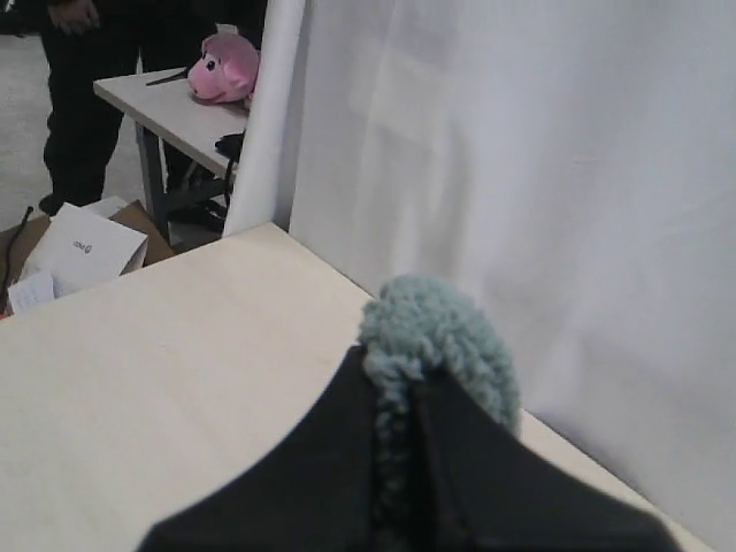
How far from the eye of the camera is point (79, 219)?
47.60 inches

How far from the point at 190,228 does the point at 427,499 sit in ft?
4.52

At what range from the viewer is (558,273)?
20.45 inches

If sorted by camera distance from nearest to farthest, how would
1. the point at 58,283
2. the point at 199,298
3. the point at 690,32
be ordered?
1. the point at 690,32
2. the point at 199,298
3. the point at 58,283

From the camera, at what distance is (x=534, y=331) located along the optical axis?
55.8 cm

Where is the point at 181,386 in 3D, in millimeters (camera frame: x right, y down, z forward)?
(-177, 127, 542)

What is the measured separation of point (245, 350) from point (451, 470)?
21.50 inches

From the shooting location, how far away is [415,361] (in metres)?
0.10

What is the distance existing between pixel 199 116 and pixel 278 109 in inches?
17.50

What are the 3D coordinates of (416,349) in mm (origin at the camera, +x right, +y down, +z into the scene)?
(9, 18, 107)

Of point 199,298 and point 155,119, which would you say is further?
point 155,119

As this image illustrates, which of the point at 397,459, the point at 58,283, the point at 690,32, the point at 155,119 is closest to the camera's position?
the point at 397,459

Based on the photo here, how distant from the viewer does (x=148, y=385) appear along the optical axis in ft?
1.76

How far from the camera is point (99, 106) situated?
1.53 metres

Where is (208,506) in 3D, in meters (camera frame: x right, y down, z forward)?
(-0.017, 0.027, 0.061)

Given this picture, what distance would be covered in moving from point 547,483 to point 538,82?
45.6cm

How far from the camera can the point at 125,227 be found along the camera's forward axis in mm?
1158

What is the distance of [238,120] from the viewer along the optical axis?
1.06m

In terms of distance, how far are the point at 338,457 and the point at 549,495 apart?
26 millimetres

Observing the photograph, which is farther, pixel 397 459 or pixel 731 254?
pixel 731 254

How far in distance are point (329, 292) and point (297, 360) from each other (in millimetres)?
120

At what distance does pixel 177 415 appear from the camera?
1.691ft
